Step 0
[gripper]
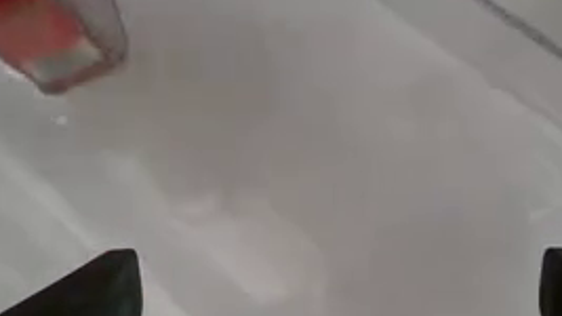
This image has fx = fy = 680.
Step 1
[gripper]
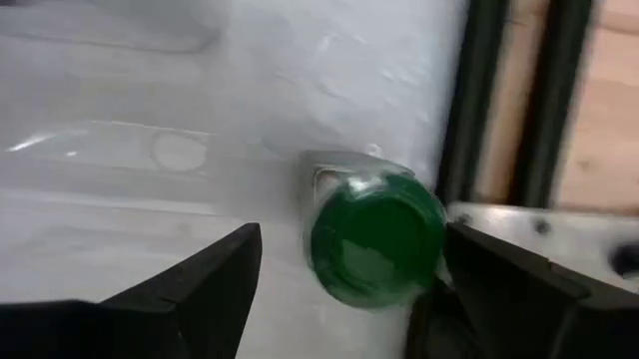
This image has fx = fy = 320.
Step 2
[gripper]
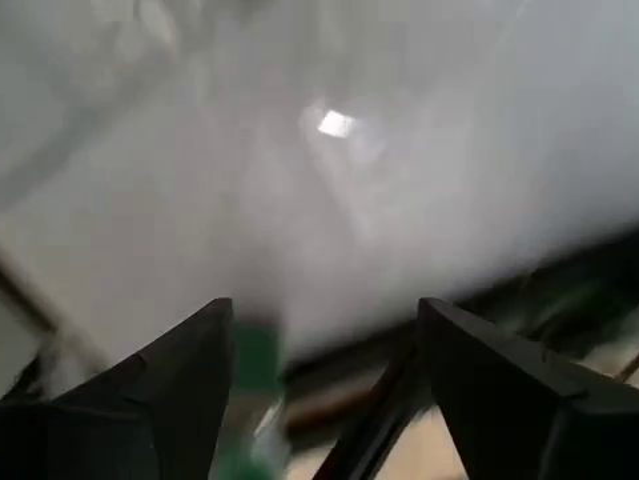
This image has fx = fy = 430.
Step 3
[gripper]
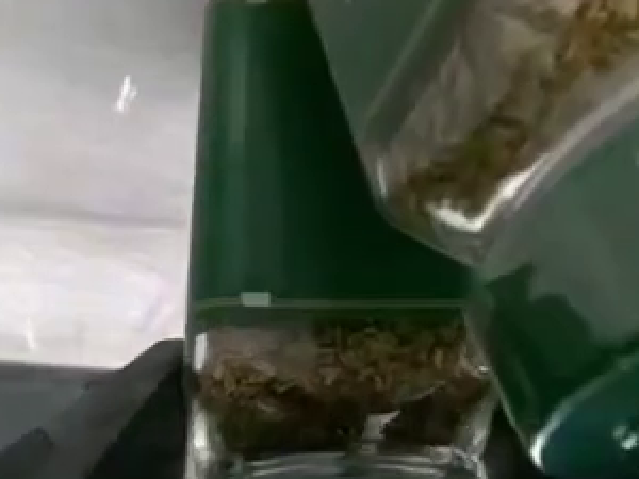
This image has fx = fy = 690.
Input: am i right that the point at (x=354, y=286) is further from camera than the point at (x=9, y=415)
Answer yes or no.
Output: No.
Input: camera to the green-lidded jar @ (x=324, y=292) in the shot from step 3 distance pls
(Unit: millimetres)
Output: 88 mm.
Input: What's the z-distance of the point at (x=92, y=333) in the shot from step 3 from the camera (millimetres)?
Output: 241 mm.
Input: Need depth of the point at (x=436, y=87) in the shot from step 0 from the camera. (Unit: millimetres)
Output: 345 mm.
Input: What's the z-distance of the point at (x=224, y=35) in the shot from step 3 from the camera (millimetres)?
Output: 99 mm.
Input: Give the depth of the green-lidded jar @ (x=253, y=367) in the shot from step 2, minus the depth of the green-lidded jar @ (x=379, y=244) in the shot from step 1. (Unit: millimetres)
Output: 143 mm.
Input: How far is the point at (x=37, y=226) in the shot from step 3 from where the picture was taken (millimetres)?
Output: 189 mm.
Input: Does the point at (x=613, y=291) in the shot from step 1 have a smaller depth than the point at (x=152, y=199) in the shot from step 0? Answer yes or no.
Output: Yes.
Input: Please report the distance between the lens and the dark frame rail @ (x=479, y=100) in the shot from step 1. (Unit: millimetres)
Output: 200 mm.
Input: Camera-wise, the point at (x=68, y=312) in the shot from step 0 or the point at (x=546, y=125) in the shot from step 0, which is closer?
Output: The point at (x=68, y=312) in the shot from step 0.
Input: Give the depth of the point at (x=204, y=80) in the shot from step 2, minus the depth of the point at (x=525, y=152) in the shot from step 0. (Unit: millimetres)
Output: -113 mm.
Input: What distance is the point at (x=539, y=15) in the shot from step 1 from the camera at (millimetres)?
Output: 202 mm.
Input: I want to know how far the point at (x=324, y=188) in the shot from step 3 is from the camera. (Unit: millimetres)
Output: 92 mm.
